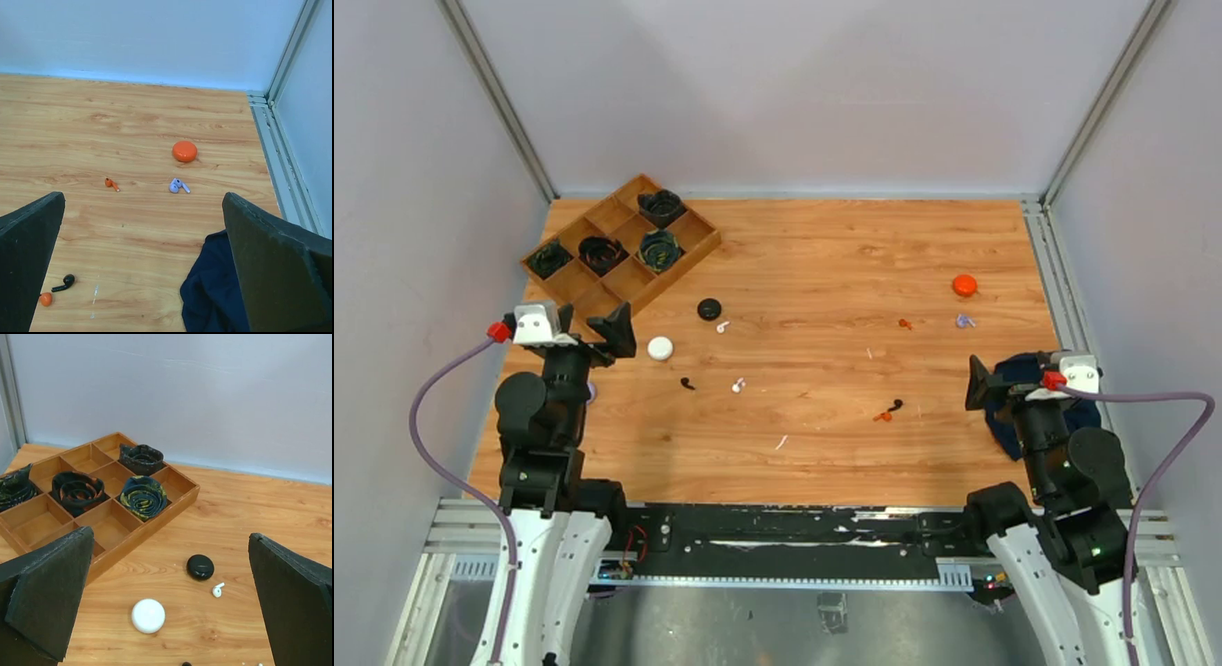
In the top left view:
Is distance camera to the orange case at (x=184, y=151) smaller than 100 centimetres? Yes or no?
yes
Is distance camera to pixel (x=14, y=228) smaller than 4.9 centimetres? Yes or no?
no
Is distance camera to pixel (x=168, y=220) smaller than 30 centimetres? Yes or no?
no
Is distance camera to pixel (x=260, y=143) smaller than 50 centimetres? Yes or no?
no
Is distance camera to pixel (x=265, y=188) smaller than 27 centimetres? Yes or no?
no
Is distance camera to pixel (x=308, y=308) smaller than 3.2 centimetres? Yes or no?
no
